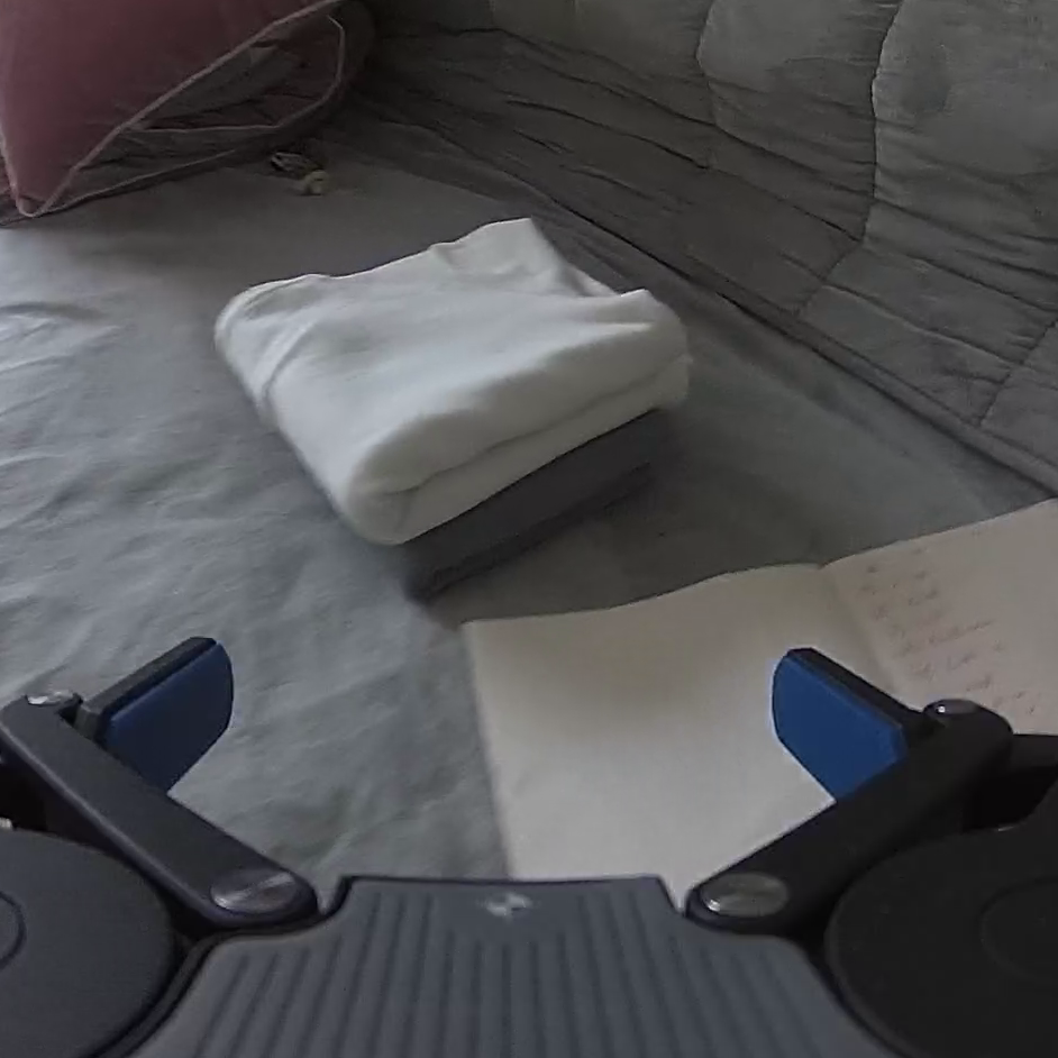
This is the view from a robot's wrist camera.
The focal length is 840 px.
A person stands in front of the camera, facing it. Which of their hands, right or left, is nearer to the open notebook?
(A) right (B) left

(B)

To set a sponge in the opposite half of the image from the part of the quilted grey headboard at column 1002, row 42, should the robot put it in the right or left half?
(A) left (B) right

(A)

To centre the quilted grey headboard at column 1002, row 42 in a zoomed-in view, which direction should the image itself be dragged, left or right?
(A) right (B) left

(B)

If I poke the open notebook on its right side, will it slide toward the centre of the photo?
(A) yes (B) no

(A)

